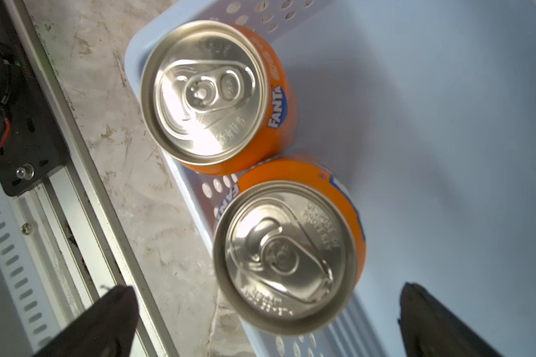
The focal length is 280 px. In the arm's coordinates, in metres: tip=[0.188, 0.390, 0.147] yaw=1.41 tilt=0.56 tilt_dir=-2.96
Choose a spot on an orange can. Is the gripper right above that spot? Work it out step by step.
Orange can: at (285, 254)
Going straight down, the gripper lands at: (276, 283)
Error right in the image ≈ 0.003 m
Error up in the image ≈ 0.011 m
Image right, in the arm's axes = (cos(yaw), sin(yaw)) = (cos(1.41), sin(1.41)) = (0.160, 0.987)
Image up, in the arm's axes = (-sin(yaw), cos(yaw)) = (-0.987, 0.160)
Move = error right × image right + error up × image up = 0.003 × (0.160, 0.987) + 0.011 × (-0.987, 0.160) = (-0.010, 0.005) m
Target = tip + move = (0.188, 0.390) + (-0.010, 0.005) = (0.178, 0.395) m
Distance to move = √((-0.010)² + 0.005²) = 0.011 m
Lined up (within 0.02 m)? 0.011 < 0.02, so yes
